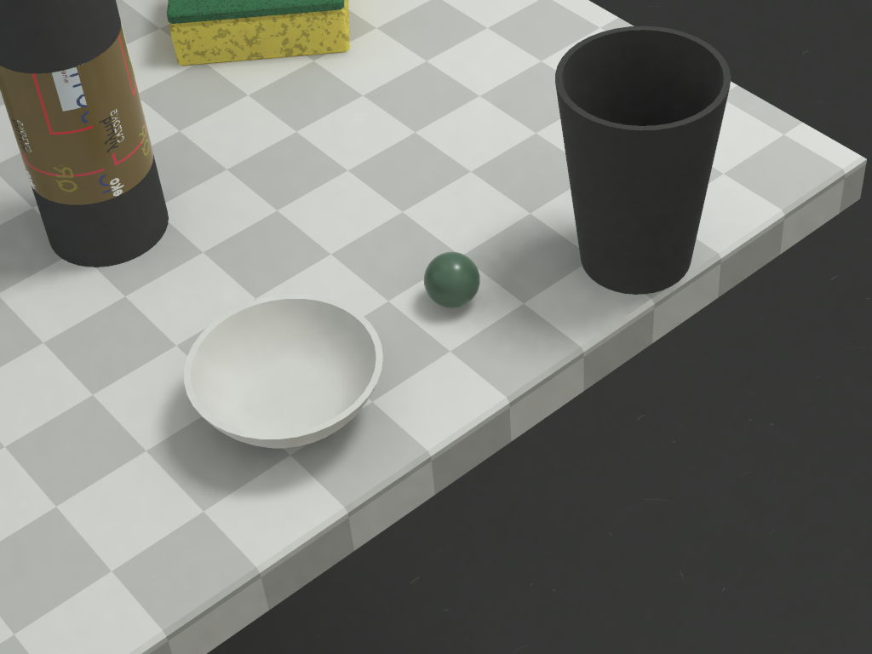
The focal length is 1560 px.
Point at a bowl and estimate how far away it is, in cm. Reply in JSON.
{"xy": [283, 370], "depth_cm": 69.5}
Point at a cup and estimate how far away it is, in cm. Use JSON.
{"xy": [639, 166], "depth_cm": 65.5}
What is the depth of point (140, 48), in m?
0.89
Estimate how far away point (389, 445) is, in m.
0.67
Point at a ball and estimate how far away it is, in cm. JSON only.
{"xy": [451, 279], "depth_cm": 70.3}
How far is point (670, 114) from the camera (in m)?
0.71
